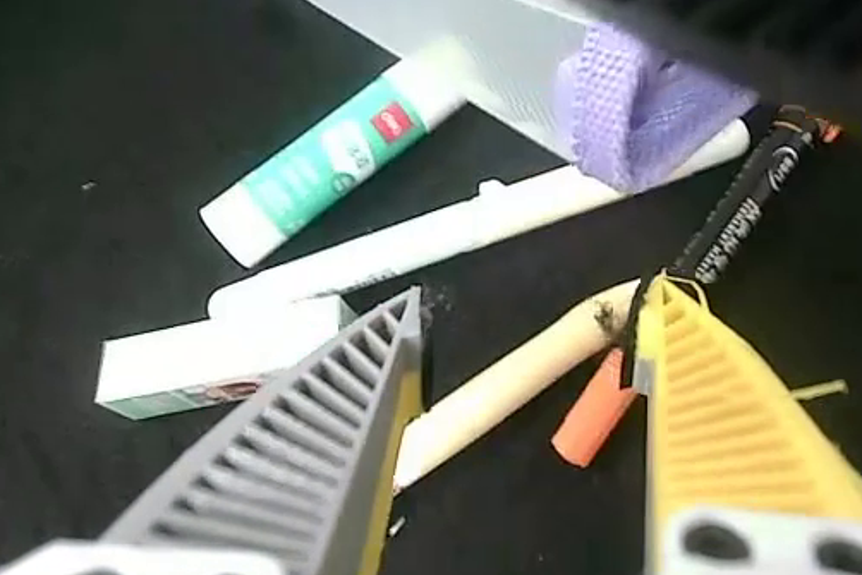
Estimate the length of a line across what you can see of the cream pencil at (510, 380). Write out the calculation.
Physical span ≈ 1.1 cm
Opposite edges: (498, 363), (526, 402)
Apparent span = sqrt((526 - 498)^2 + (402 - 363)^2) = 48 px
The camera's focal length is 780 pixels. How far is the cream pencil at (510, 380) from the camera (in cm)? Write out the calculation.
Distance = focal length * physical span / apparent span = 780 * 1.1 / 48 = 17.9 cm
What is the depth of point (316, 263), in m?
0.219
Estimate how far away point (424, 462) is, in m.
0.186
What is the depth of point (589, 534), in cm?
17.7
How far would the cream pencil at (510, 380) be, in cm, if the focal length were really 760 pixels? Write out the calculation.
Distance = focal length * physical span / apparent span = 760 * 1.1 / 48 = 17.4 cm
